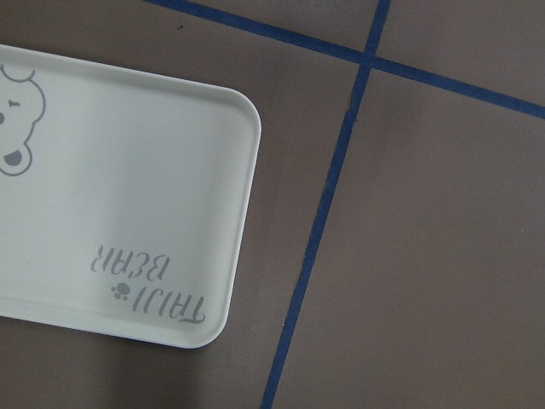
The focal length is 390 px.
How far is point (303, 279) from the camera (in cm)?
35.0
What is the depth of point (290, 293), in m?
0.350
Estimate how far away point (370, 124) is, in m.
0.340
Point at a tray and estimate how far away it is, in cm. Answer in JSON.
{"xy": [128, 165], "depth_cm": 33.7}
